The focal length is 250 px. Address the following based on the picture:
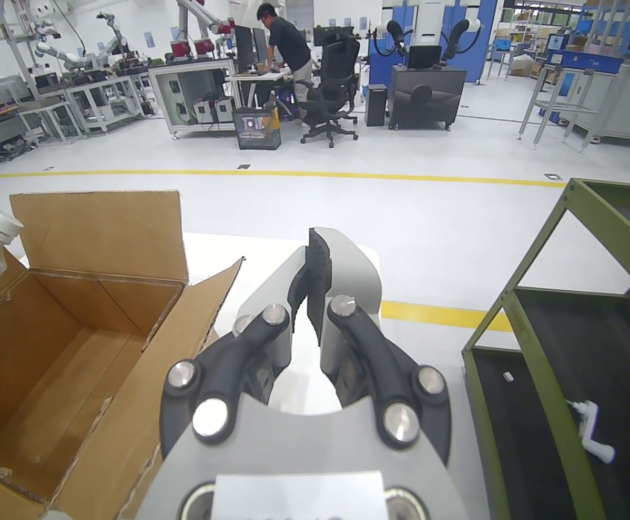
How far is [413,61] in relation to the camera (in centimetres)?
277.6

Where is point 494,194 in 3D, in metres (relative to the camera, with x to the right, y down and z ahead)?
(1.371, -0.499, 1.882)

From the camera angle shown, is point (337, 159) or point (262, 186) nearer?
point (262, 186)

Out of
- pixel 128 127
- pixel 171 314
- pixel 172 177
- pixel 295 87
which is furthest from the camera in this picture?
pixel 128 127

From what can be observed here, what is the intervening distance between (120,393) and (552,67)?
327.1cm

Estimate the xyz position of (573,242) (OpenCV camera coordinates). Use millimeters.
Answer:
(1572, -104, 1445)

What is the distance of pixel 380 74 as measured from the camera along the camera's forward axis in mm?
3327

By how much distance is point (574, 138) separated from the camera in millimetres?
2753

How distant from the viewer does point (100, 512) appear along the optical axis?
14.7 centimetres

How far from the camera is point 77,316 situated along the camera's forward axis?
1.452 feet

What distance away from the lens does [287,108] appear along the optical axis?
122.52 inches

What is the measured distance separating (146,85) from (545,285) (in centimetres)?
606.9

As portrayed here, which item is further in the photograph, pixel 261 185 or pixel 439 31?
pixel 439 31

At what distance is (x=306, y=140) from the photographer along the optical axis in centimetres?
287.7

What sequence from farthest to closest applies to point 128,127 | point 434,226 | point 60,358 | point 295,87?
point 128,127 → point 295,87 → point 434,226 → point 60,358

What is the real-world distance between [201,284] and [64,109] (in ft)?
18.453

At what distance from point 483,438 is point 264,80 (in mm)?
3427

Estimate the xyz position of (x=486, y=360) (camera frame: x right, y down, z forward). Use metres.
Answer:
(0.597, 0.355, 0.872)

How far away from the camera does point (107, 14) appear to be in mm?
3654

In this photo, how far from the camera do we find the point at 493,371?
0.845 meters

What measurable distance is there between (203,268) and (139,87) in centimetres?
554.2

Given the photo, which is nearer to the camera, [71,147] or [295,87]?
[295,87]

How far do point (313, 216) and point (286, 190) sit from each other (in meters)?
0.455
